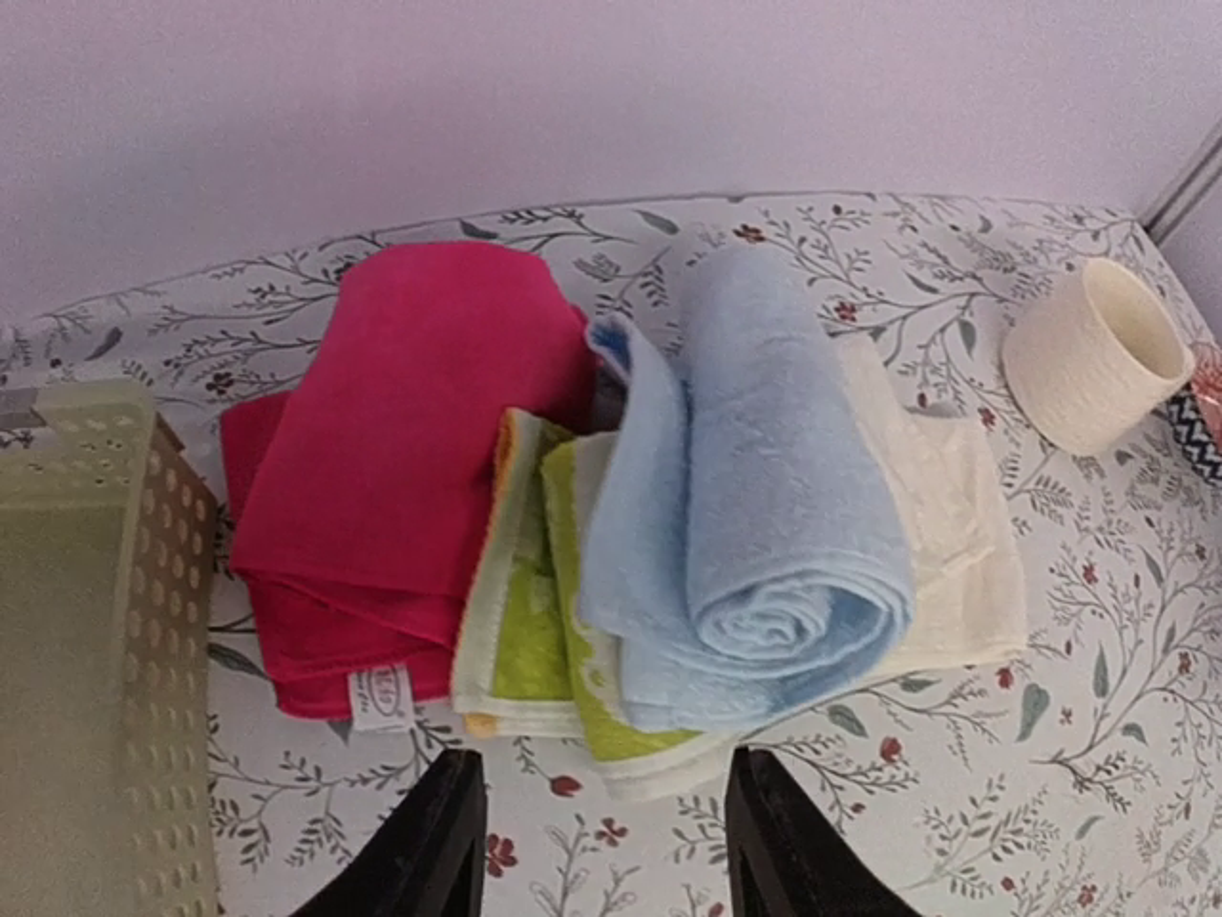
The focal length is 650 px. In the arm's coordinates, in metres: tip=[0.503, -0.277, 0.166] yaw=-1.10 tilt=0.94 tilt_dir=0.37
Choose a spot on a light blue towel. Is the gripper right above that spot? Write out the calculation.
Light blue towel: at (749, 574)
Where the gripper would land: (554, 771)
Gap right in the picture ~ 0.048 m
Gap up in the picture ~ 0.054 m
Picture right, in the arm's axes = (cos(yaw), sin(yaw)) = (cos(-1.10), sin(-1.10)) = (0.454, -0.891)
Picture up, in the arm's axes = (-sin(yaw), cos(yaw)) = (0.891, 0.454)
Move = gap right * picture right + gap up * picture up = 0.048 * (0.454, -0.891) + 0.054 * (0.891, 0.454) = (0.070, -0.018) m
Goal = tip + move = (0.503, -0.277) + (0.070, -0.018) = (0.573, -0.295) m
Distance to move = sqrt(0.070**2 + (-0.018)**2) = 0.072 m
Lined up (within 0.02 m)? 0.072 >= 0.02, so no
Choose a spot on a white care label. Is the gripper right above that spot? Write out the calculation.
White care label: at (379, 692)
Where the gripper would land: (554, 771)
Gap right in the picture ~ -0.071 m
Gap up in the picture ~ 0.027 m
Picture right, in the arm's axes = (cos(yaw), sin(yaw)) = (cos(-1.10), sin(-1.10)) = (0.454, -0.891)
Picture up, in the arm's axes = (-sin(yaw), cos(yaw)) = (0.891, 0.454)
Move = gap right * picture right + gap up * picture up = -0.071 * (0.454, -0.891) + 0.027 * (0.891, 0.454) = (-0.008, 0.076) m
Goal = tip + move = (0.503, -0.277) + (-0.008, 0.076) = (0.495, -0.201) m
Distance to move = sqrt((-0.008)**2 + 0.076**2) = 0.076 m
Lined up (within 0.02 m)? 0.076 >= 0.02, so no
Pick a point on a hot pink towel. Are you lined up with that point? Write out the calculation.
Hot pink towel: at (363, 520)
Where the gripper would land: (554, 771)
Gap right in the picture ~ -0.072 m
Gap up in the picture ~ 0.081 m
Picture right, in the arm's axes = (cos(yaw), sin(yaw)) = (cos(-1.10), sin(-1.10)) = (0.454, -0.891)
Picture up, in the arm's axes = (-sin(yaw), cos(yaw)) = (0.891, 0.454)
Move = gap right * picture right + gap up * picture up = -0.072 * (0.454, -0.891) + 0.081 * (0.891, 0.454) = (0.039, 0.101) m
Goal = tip + move = (0.503, -0.277) + (0.039, 0.101) = (0.542, -0.176) m
Distance to move = sqrt(0.039**2 + 0.101**2) = 0.108 m
Lined up (within 0.02 m)? 0.108 >= 0.02, so no
